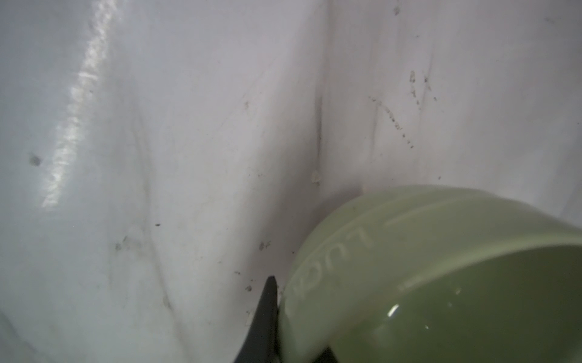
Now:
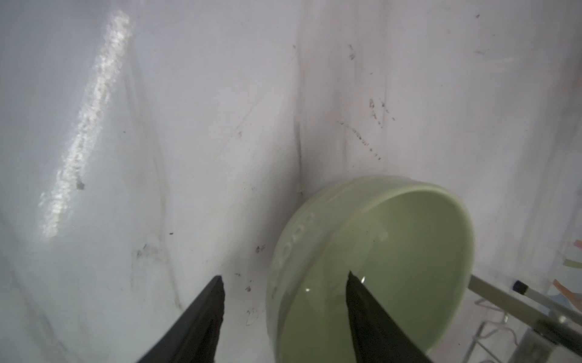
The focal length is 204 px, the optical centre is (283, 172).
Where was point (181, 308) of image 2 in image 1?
[171, 307]
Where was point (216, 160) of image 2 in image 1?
[215, 137]
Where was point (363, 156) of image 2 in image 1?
[394, 142]
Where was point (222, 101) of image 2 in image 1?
[225, 58]
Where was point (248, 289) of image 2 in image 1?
[249, 289]
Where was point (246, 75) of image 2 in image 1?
[257, 24]
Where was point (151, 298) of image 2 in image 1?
[134, 297]
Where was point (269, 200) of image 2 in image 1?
[278, 189]
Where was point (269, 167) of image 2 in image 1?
[281, 149]
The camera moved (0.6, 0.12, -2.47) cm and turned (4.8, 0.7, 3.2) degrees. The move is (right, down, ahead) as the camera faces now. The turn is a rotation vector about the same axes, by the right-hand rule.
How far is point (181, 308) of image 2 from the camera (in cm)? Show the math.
Same point in image 1: (171, 307)
Lens distortion: small, but non-square pixels can throw off triangulation
Estimated depth: about 12.8 cm
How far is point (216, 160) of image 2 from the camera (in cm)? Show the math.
Same point in image 1: (215, 137)
Lens distortion: small
Corrected for the turn = (215, 137) rotated by (-4.8, -0.7, -3.2) degrees = (212, 158)
Disparity in x = 212 - 216 = -4 px, too small to triangulate
Estimated depth: about 11.6 cm
